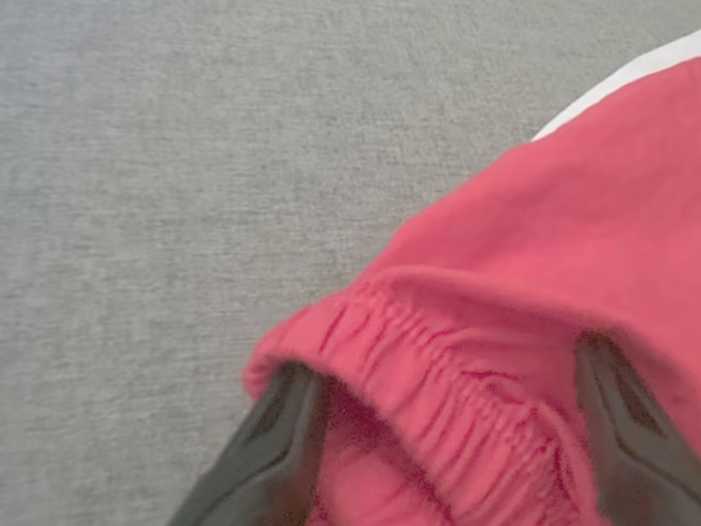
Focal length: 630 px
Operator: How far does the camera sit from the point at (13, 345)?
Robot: 14.3 cm
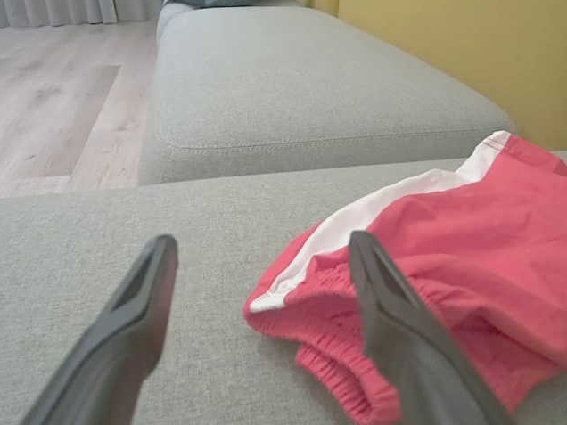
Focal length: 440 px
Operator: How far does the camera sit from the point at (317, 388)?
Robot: 20.9 cm
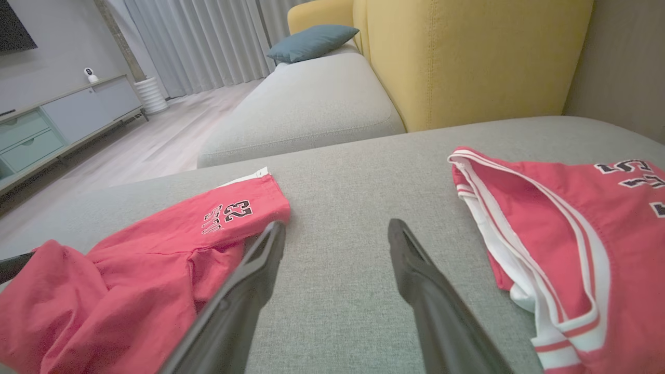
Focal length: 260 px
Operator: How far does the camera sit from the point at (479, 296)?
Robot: 18.6 cm
